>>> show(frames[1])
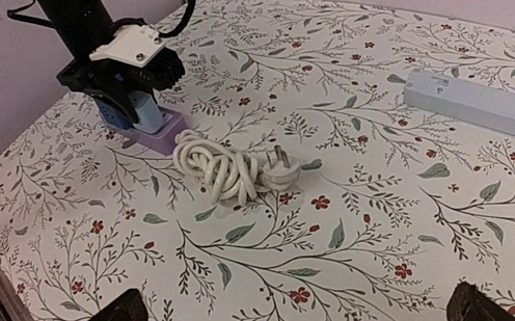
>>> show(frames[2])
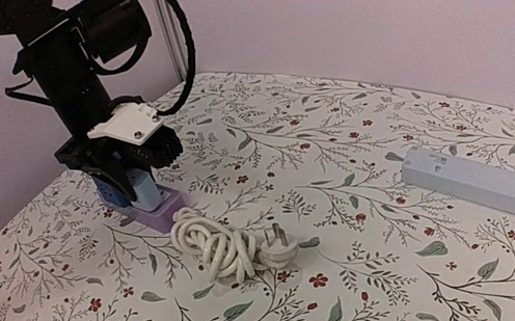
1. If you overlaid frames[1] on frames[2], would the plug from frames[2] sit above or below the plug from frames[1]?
Below
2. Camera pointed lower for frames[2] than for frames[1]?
No
